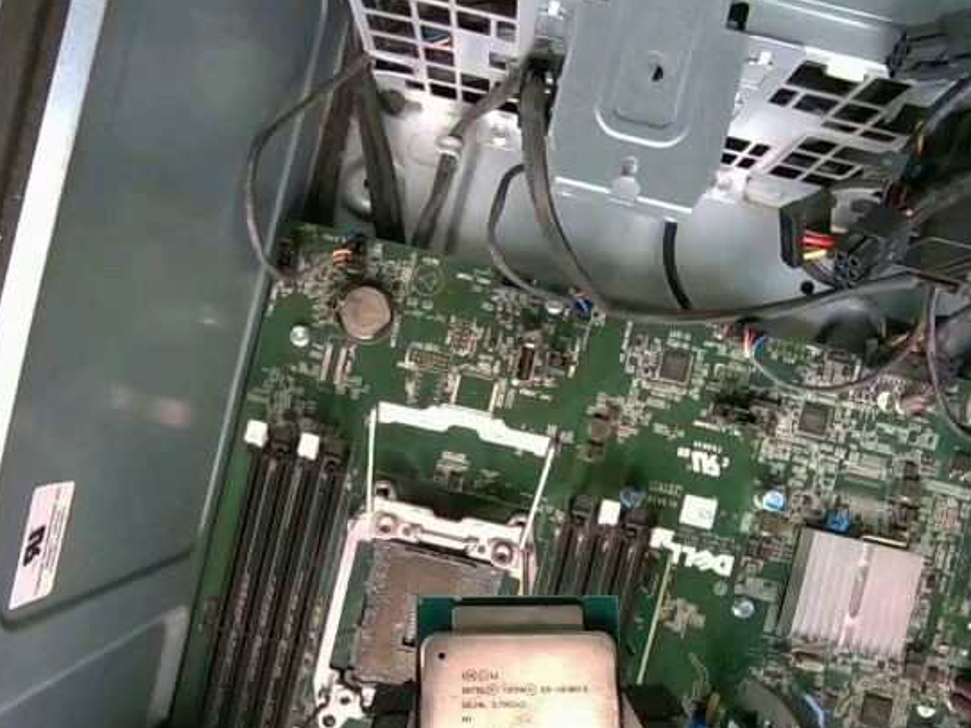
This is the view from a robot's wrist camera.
Considering only the image's vertical axis, to reach the cpu cover at (459, 425), which way does the finned heatsink need to move? -> up
Determine if the cpu cover at (459, 425) sits right or left of the finned heatsink in the picture. -> left
Does the finned heatsink have a width above 20 mm? -> yes
